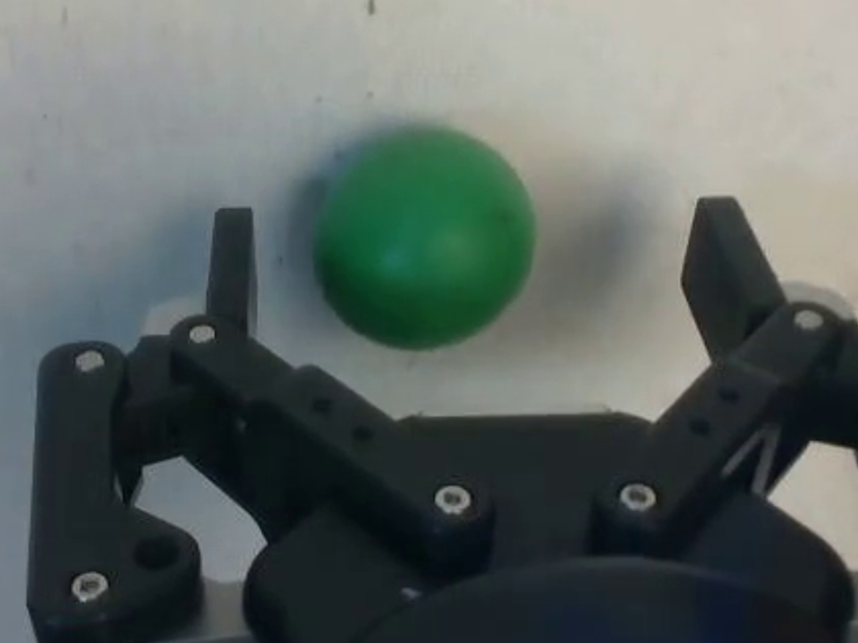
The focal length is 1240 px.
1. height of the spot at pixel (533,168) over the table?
Its height is 0.0 cm.
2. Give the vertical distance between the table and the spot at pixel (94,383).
Its height is 8.9 cm.
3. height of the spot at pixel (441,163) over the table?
It's 2.5 cm up.
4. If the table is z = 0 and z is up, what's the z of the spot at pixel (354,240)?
It's 3.3 cm up.
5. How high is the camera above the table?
It's 22.3 cm up.
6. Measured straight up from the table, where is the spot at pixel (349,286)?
It's 3.4 cm up.
